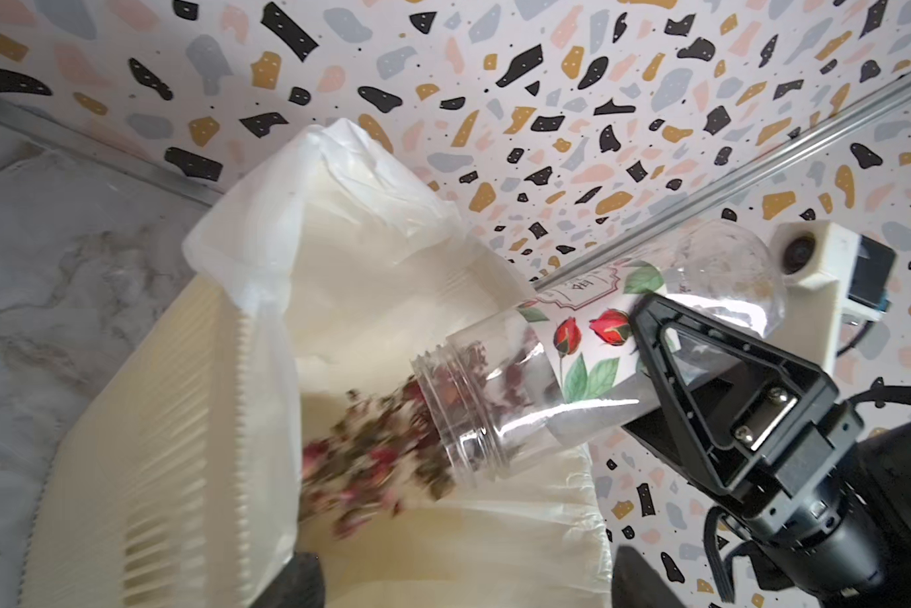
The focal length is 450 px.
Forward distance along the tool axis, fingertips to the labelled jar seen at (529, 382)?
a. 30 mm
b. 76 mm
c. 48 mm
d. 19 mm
b.
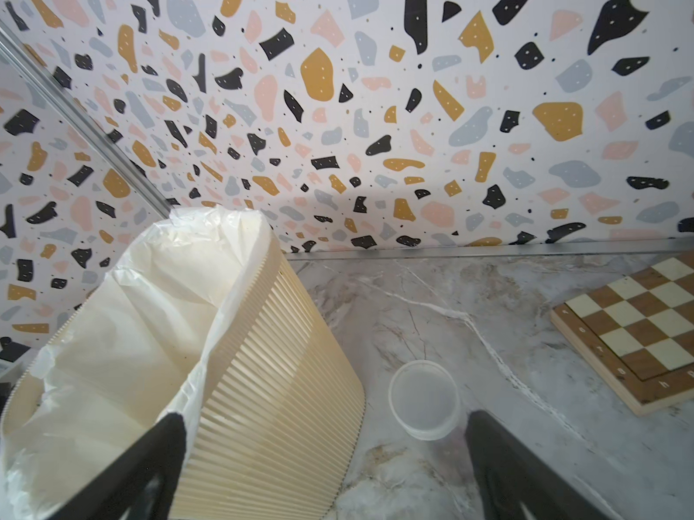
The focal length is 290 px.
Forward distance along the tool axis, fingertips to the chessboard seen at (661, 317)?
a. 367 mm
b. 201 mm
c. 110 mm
b.
